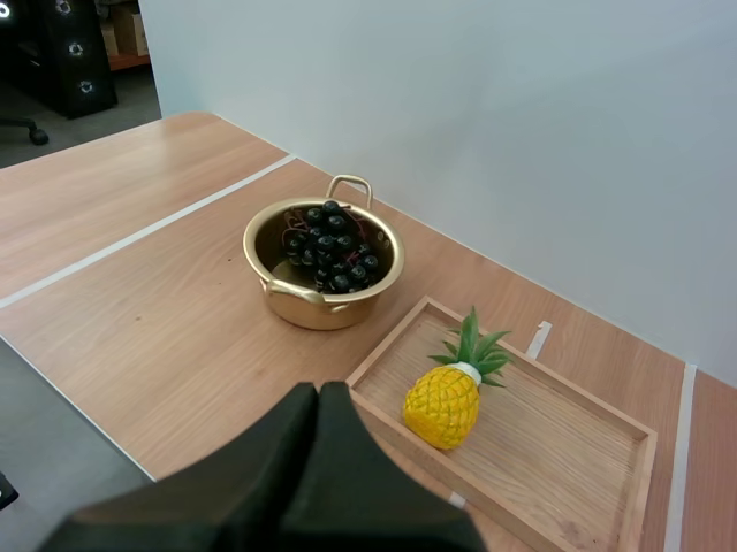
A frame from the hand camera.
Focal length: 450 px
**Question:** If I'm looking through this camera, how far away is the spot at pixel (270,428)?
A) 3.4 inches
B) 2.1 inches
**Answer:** A) 3.4 inches

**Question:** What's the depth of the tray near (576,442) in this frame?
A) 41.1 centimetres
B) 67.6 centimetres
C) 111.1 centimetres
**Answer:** A) 41.1 centimetres

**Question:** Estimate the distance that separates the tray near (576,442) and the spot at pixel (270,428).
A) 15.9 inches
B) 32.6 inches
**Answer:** A) 15.9 inches

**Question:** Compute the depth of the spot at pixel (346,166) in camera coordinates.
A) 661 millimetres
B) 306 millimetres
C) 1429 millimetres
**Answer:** A) 661 millimetres

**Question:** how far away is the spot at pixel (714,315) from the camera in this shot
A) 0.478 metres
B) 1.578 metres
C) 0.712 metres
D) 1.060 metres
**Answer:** A) 0.478 metres

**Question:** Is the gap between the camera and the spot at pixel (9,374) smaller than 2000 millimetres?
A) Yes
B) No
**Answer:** A) Yes

